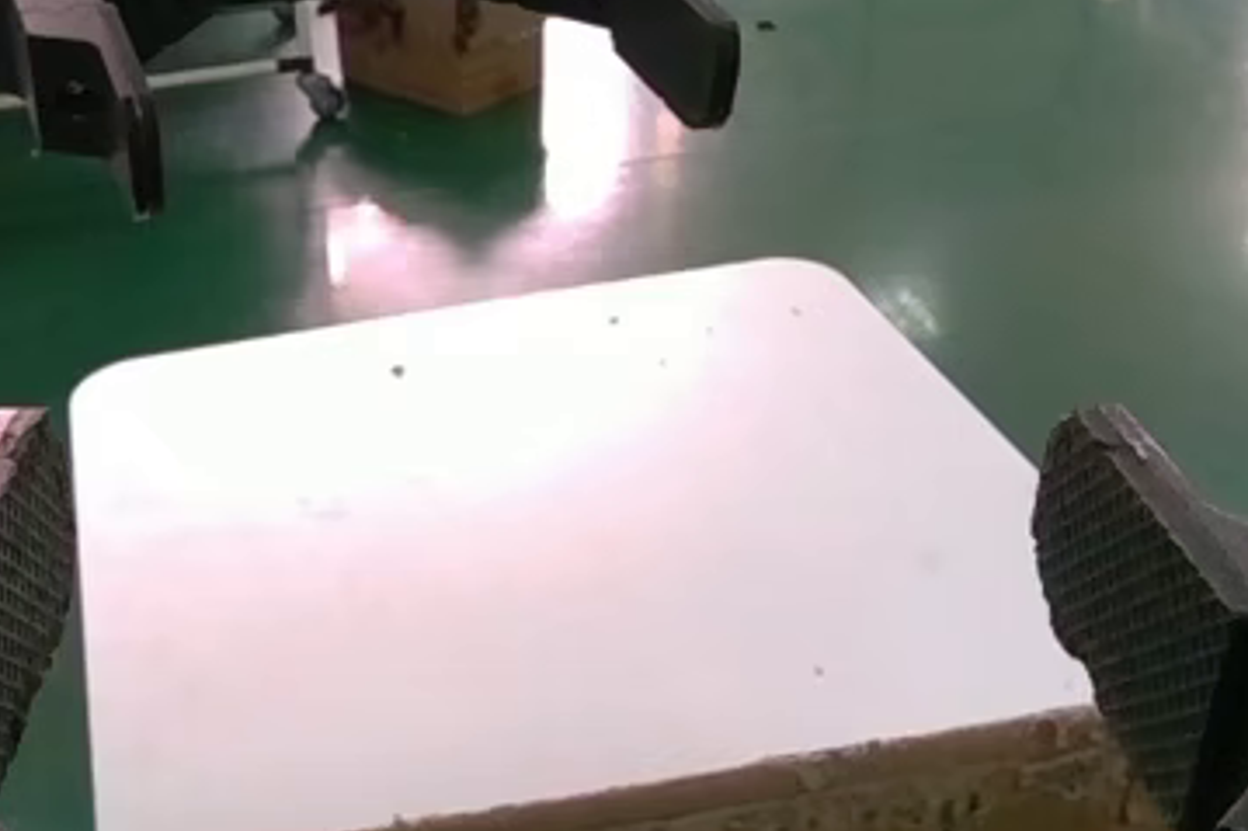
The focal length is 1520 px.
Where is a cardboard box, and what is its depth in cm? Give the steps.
Pixel: (439, 50)
Edge pixels: (337, 26), (540, 74)
Size in pixels = √((540 - 337)² + (74 - 26)²) = 209 px
Actual size ≈ 43.7 cm
Distance from the camera = focal length · actual size / size in pixels = 1520 · 43.7 / 209 = 317.8 cm
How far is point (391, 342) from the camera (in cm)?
109.5
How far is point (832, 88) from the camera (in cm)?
320.2
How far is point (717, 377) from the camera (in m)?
1.04
